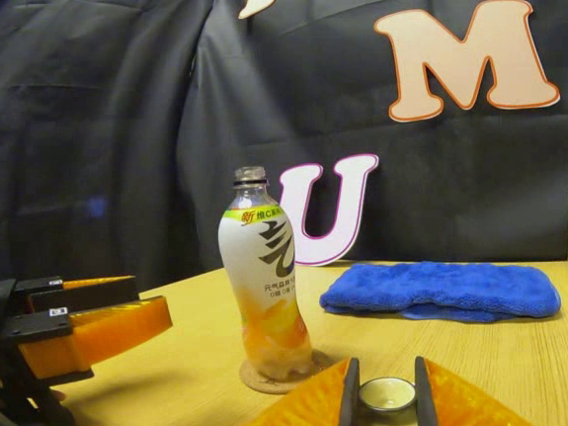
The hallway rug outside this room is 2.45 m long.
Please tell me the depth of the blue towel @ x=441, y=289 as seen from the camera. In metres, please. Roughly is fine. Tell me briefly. The distance from the camera to the blue towel @ x=441, y=289 is 0.37m.
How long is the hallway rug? 2.45 m
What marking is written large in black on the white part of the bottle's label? A Chinese character
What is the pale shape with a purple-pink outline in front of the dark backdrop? It is a cutout of the letter U.
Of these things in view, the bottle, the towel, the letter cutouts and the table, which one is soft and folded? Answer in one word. Towel
